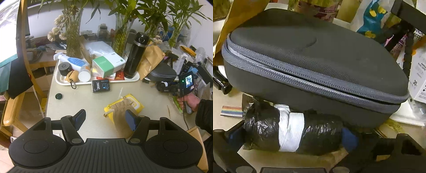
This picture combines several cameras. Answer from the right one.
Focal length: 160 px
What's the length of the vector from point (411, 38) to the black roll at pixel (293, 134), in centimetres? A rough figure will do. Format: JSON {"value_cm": 27}
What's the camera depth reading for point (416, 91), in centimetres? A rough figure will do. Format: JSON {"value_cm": 26}
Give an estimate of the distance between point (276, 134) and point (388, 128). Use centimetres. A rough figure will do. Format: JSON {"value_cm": 17}
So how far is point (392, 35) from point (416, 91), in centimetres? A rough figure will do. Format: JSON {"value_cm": 11}
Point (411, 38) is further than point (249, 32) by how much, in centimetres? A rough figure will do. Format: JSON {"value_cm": 11}
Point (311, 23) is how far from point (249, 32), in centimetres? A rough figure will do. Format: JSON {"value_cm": 8}
